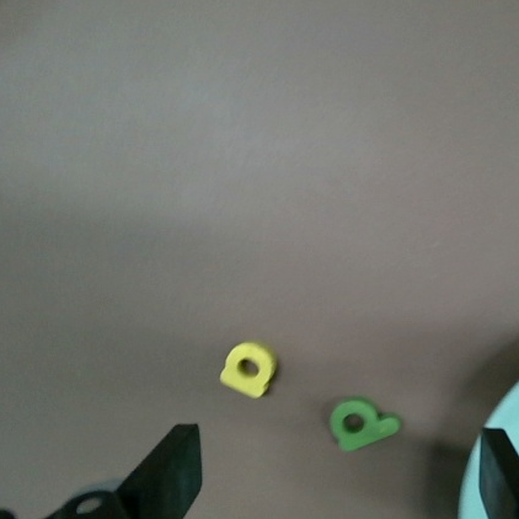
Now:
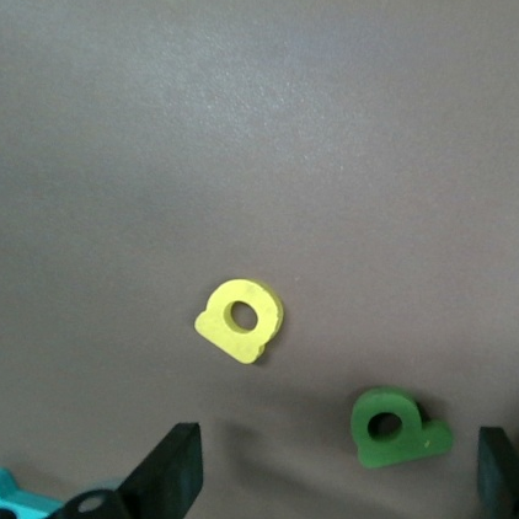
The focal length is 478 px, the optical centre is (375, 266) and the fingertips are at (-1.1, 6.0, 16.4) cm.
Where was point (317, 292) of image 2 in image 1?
[296, 341]
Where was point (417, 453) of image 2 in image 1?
[377, 436]
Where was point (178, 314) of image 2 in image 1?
[208, 372]
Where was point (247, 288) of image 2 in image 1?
[249, 348]
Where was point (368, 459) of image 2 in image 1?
[345, 445]
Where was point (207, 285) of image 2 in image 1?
[224, 351]
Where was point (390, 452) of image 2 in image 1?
[359, 438]
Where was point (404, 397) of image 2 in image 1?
[363, 402]
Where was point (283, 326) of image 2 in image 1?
[277, 368]
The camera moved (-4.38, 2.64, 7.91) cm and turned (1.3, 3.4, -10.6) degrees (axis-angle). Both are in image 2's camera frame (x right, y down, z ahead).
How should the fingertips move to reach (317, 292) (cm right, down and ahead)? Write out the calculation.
In image 1: (296, 341)
Lens distortion: small
Without the rotation = (296, 341) rotated by (-1.3, -3.4, 10.6) degrees = (253, 334)
Parallax in x = 253 − 317 = -64 px
Pixels from centre = 253 − 375 = -122 px
Depth = (focal length × move right − pixels from centre × move ahead) / parallax = (478 × (-4.38) − (-122) × 7.91) / (-64) = (-2093.64 − (-965.02)) / (-64) = -1128.62 / (-64) = 17.6 cm
Right of the camera = (x − centre x) × depth / focal length = (317 − 375) × 17.6 / 478 = -2.1 cm
Down from the camera = (y − centre y) × depth / focal length = (292 − 266) × 17.6 / 478 = 1.0 cm
Offset = (right, down, depth) − fingertips = (-2.1, 1.0, 17.6) − (-1.1, 6.0, 16.4) = (-1.0, -5.0, 1.2) cm
Between the fingers? no
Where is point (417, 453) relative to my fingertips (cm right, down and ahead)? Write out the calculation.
In image 1: (377, 436)
Lens distortion: small
Without the rotation = (377, 436) rotated by (-1.3, -3.4, 10.6) degrees = (316, 444)
Parallax in x = 316 − 417 = -101 px
Pixels from centre = 316 − 375 = -59 px
Depth = (focal length × move right − pixels from centre × move ahead) / parallax = (478 × (-4.38) − (-59) × 7.91) / (-101) = (-2093.64 − (-466.69)) / (-101) = -1626.95 / (-101) = 16.1 cm
Right of the camera = (x − centre x) × depth / focal length = (417 − 375) × 16.1 / 478 = 1.4 cm
Down from the camera = (y − centre y) × depth / focal length = (453 − 266) × 16.1 / 478 = 6.3 cm
Offset = (right, down, depth) − fingertips = (1.4, 6.3, 16.1) − (-1.1, 6.0, 16.4) = (2.5, 0.3, -0.3) cm
Between the fingers? maybe
